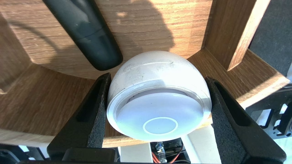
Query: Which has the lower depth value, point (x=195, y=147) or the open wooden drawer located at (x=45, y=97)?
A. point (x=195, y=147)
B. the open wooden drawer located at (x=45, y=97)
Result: B.
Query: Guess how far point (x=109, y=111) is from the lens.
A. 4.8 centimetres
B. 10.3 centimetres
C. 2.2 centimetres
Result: B.
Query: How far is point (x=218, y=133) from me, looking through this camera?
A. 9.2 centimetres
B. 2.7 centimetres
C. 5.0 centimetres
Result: A.
